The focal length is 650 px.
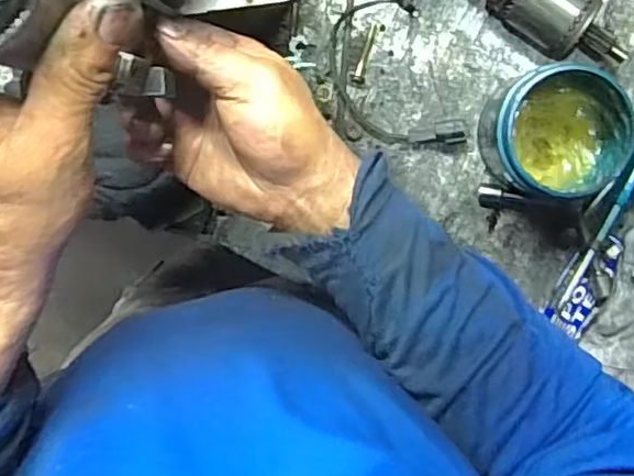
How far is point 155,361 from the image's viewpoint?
1.159ft

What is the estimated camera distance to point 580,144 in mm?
473

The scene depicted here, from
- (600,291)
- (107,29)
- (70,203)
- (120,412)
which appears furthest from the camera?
(600,291)

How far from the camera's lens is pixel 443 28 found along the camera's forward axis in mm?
492

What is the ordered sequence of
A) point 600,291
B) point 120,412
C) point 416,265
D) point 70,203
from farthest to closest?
1. point 600,291
2. point 416,265
3. point 120,412
4. point 70,203

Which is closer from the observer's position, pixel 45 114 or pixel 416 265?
pixel 45 114

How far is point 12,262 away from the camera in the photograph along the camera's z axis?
0.276m

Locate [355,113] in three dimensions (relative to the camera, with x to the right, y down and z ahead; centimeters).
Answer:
(3.2, -9.8, 50.5)

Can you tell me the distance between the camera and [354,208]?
13.96 inches

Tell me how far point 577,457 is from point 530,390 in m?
0.041

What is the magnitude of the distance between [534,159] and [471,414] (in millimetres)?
208

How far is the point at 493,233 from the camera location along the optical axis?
1.689ft

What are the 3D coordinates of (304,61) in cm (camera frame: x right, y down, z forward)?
(-0.7, -13.9, 50.4)

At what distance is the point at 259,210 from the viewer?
0.366m

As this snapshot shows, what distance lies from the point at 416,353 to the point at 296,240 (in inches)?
3.74

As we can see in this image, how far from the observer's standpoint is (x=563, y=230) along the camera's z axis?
517 mm

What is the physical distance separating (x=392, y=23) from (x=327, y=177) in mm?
203

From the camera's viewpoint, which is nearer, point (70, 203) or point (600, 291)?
point (70, 203)

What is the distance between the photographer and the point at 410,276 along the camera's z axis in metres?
0.363

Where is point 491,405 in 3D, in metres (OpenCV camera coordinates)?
(0.100, 0.094, 0.363)

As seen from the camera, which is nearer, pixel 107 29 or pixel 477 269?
pixel 107 29

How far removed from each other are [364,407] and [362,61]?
27.3 centimetres

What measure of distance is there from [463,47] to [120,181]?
28.0cm
